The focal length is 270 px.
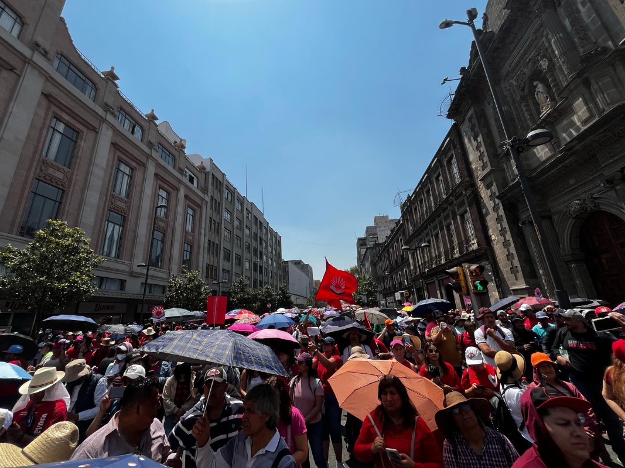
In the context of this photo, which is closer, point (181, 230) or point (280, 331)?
point (280, 331)

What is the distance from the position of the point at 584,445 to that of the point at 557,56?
1685cm

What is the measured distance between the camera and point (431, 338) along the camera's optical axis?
6502 mm

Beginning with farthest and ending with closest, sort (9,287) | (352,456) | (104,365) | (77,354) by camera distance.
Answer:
1. (9,287)
2. (77,354)
3. (104,365)
4. (352,456)

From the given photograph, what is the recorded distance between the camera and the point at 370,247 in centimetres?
7042

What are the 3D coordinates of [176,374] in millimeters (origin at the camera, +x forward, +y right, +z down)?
(4605, -2371, 2434)

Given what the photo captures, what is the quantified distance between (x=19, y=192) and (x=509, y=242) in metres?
29.9

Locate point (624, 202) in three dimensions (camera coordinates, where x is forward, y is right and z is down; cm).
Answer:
(1002, 1063, -108)

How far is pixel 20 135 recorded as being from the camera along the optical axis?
16548 millimetres

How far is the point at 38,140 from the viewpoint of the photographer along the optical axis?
711 inches

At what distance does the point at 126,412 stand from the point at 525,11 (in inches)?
828

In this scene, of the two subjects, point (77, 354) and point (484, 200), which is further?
point (484, 200)

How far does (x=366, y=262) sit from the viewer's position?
76.6m

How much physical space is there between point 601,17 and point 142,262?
3398cm

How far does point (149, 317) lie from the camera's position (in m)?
26.4

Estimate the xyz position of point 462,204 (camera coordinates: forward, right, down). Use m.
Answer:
(20.60, 10.79, -2.13)

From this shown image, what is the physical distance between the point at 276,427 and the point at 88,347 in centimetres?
813

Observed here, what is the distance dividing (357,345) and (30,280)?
51.1 ft

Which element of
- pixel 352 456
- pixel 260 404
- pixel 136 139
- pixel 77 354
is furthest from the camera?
pixel 136 139

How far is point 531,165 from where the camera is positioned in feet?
49.3

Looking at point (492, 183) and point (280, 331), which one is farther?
point (492, 183)

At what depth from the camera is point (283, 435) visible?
3.08 metres

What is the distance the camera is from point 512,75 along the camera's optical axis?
16.1 meters
